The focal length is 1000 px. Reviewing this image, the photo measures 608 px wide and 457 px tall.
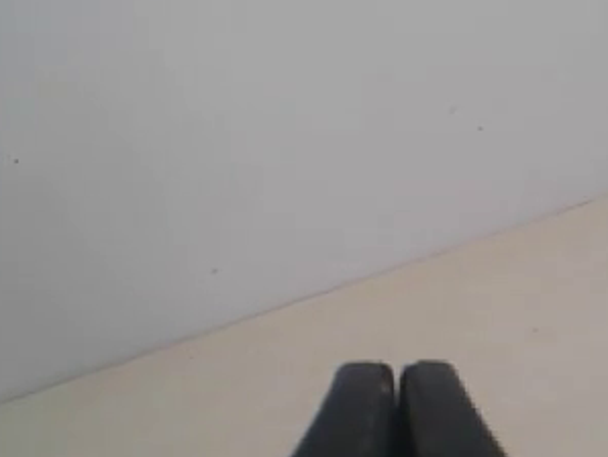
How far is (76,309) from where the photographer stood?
71.9 centimetres

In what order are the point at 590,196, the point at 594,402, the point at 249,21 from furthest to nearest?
1. the point at 590,196
2. the point at 249,21
3. the point at 594,402

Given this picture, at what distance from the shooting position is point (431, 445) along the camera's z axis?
9.6cm

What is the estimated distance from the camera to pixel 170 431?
2.066ft

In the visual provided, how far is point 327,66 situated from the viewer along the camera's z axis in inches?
25.53

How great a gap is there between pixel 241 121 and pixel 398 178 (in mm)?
114

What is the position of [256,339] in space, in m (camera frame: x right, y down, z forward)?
(-0.032, 0.075, 0.697)

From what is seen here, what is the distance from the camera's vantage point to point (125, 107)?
2.150ft

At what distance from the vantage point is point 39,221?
689mm

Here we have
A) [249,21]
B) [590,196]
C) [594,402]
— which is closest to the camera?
[594,402]

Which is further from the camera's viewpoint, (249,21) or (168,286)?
(168,286)

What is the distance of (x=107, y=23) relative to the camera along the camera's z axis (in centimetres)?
63.1

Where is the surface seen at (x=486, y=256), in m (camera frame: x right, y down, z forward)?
(0.126, 0.019, 0.686)

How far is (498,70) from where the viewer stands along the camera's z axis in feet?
2.143

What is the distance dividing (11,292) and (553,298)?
36.5cm

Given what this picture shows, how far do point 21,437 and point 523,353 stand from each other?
33.8 cm

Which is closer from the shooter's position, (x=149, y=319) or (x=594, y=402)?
(x=594, y=402)

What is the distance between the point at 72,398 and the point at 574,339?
1.143 feet

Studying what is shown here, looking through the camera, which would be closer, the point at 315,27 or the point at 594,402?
the point at 594,402

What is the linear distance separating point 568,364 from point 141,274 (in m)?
0.307

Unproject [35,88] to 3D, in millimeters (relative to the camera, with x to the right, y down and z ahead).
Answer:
(-168, -89, 648)

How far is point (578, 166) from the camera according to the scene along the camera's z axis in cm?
68.6

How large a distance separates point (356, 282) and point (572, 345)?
0.200 m
